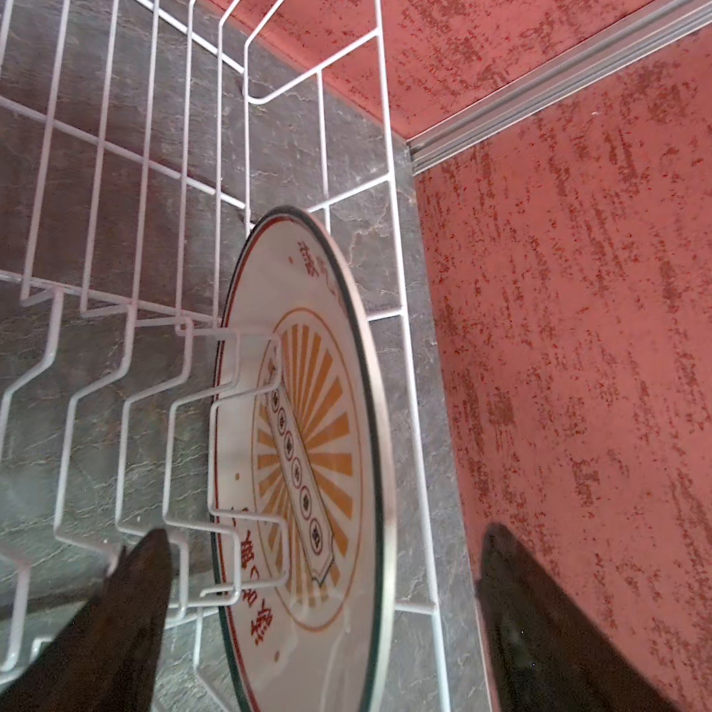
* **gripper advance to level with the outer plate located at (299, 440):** 9.0 cm
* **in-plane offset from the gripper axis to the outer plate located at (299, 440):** 1.1 cm to the left, then 5.2 cm down
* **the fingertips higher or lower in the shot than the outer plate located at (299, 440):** lower
